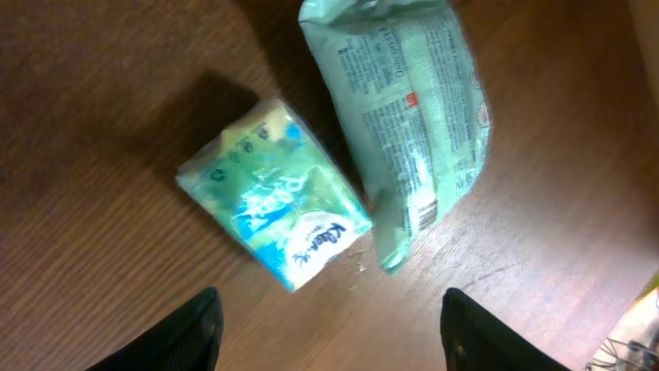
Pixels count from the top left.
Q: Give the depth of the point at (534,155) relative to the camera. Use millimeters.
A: 228 millimeters.
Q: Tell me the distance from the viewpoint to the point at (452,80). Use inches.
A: 5.2 inches.
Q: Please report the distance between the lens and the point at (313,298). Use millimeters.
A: 187 millimeters.
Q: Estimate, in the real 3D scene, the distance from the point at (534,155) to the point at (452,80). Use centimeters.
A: 13.4 centimeters.
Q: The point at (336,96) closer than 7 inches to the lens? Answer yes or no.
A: Yes.
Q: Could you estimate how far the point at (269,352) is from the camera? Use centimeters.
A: 18.5 centimeters.
